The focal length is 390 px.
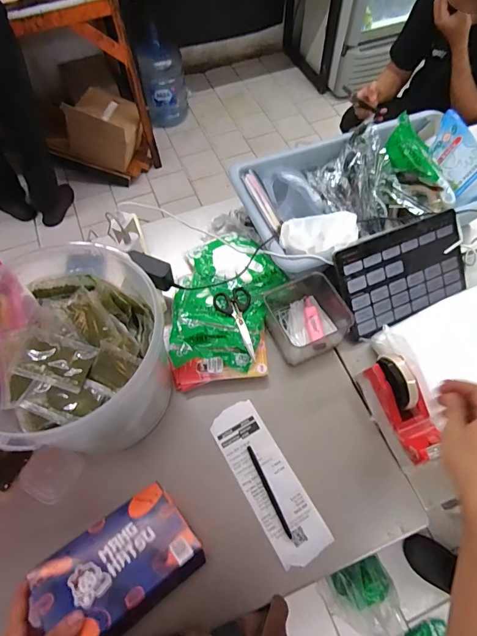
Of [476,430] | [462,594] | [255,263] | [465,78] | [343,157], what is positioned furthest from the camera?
[465,78]

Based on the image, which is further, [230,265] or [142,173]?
[142,173]

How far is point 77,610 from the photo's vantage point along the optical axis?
0.424m

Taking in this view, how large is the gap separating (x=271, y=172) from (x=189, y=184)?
1478mm

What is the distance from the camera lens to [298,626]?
1.210 metres

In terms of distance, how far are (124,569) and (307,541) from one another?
246 millimetres

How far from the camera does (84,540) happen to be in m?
0.487

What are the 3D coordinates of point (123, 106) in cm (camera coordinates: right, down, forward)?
(-58.7, -108.2, 198.3)

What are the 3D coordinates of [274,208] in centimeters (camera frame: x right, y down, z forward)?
(7.0, -21.6, 76.1)

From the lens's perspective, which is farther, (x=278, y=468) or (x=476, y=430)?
(x=278, y=468)

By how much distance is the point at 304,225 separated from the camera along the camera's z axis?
27.72 inches

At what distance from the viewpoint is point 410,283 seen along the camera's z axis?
0.698 meters

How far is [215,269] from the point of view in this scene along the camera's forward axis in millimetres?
746

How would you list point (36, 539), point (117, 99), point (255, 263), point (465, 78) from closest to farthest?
point (36, 539), point (255, 263), point (465, 78), point (117, 99)

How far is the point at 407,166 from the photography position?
2.603 ft

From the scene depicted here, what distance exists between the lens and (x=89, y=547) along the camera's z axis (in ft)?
1.596

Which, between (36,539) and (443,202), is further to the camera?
(443,202)

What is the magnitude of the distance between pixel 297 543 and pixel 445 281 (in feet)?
1.712

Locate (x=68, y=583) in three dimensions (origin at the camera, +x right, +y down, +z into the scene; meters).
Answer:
(-0.196, 0.307, 0.448)

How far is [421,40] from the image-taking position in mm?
1294

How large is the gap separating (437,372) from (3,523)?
71.2cm

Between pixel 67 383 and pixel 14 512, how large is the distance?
230 mm

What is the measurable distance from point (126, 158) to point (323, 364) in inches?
70.27
